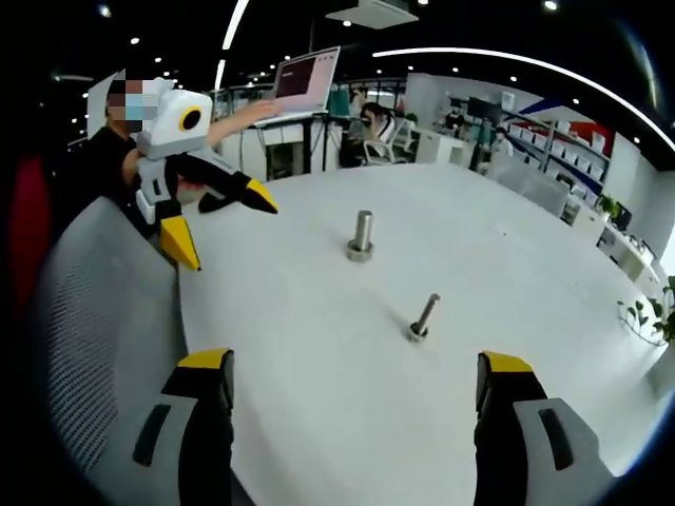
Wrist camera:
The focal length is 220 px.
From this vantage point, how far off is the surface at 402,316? About 22.8 cm.
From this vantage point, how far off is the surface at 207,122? About 16.5 cm.
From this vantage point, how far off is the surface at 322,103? About 55.4 cm.
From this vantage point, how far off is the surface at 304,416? About 14.0 cm.
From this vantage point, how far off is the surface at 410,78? About 305.3 cm.
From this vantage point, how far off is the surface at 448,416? About 13.9 cm.
